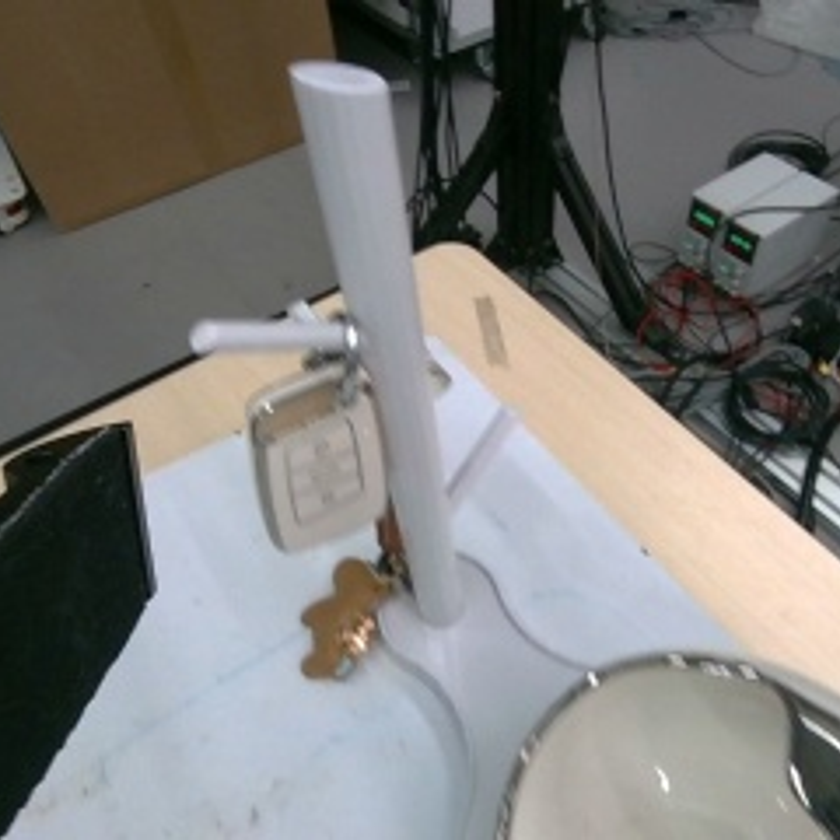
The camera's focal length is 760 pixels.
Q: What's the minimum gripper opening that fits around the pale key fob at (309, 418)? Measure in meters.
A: The pale key fob at (309, 418): about 0.037 meters.
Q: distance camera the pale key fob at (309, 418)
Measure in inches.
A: It's roughly 8.4 inches from the lens.
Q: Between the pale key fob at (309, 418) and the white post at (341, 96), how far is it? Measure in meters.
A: That's roughly 0.090 meters.
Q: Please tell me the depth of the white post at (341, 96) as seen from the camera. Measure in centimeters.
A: Roughly 15.6 centimeters from the viewpoint.
